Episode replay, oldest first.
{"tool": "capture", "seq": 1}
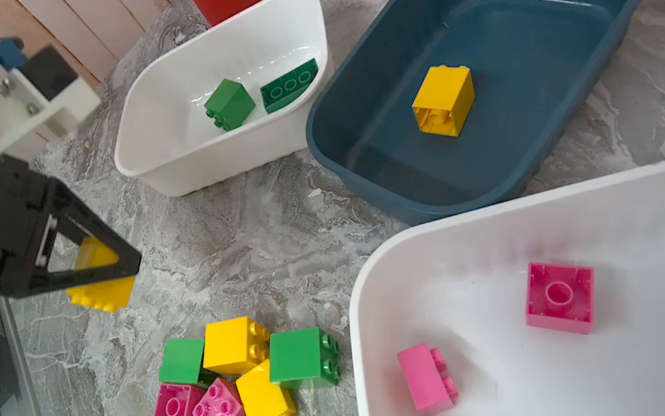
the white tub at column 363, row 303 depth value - 10.1 in
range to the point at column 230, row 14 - 21.3 in
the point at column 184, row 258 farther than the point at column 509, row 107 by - 2.1 in
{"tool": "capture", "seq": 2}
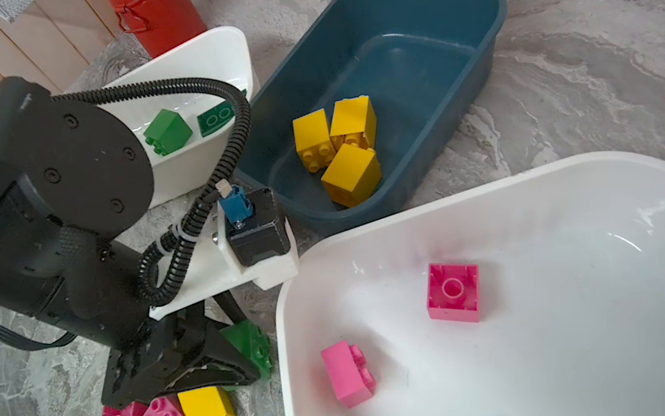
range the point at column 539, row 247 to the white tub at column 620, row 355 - 3.0 in
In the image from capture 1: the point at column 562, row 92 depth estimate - 13.5 in
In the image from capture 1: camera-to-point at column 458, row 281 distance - 11.7 in
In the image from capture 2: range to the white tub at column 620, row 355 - 10.7 in
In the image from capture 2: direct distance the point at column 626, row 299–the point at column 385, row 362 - 6.0 in
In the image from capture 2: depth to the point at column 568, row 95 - 14.6 in
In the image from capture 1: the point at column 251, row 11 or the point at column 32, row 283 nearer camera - the point at column 32, row 283
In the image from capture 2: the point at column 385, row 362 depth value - 12.0 in
